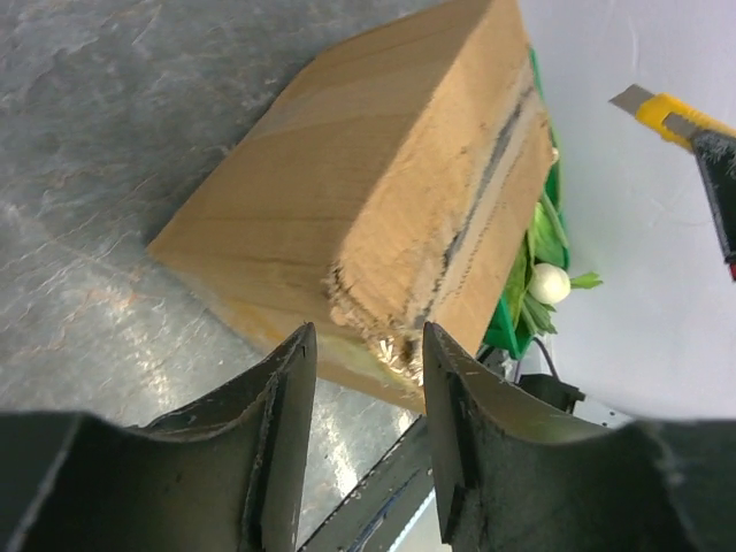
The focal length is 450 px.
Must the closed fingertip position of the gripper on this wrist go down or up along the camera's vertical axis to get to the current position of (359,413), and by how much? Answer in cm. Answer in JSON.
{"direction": "down", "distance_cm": 12.8}

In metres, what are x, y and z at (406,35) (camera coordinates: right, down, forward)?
(0.022, -0.168, 0.310)

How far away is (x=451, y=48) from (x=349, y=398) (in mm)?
343

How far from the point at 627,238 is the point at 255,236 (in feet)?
2.228

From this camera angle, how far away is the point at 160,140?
0.307 meters

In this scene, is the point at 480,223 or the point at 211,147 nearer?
the point at 480,223

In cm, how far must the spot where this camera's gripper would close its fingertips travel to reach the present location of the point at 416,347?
9.5

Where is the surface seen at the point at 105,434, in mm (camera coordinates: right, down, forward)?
(-22, 13, 37)

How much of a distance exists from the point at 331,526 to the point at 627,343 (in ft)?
2.010

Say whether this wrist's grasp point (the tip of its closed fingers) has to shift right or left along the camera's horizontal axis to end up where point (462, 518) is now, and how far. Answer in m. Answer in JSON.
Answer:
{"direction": "right", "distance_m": 0.018}

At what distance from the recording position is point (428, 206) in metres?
0.240

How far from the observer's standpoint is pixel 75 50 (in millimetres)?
266

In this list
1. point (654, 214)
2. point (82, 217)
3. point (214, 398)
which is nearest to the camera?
point (214, 398)

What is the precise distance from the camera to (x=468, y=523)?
7.8 centimetres

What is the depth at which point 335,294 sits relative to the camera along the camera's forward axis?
195 millimetres

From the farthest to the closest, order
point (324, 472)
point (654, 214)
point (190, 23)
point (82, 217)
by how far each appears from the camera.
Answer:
point (654, 214), point (324, 472), point (190, 23), point (82, 217)

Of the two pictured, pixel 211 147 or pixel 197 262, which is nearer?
pixel 197 262

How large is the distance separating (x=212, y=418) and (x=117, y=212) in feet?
0.870

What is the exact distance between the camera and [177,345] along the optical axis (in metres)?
0.328

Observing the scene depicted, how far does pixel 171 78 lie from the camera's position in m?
0.310

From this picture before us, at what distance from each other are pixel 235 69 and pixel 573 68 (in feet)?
1.763

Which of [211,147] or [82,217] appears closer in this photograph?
[82,217]

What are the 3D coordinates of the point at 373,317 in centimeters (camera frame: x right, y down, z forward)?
(-0.1, 1.9, 21.4)

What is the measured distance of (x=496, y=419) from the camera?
73mm

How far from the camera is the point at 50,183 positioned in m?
0.261

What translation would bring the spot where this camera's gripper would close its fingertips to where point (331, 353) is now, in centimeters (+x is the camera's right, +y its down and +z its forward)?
(-2.3, 2.5, 11.3)

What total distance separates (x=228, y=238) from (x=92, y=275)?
0.105 m
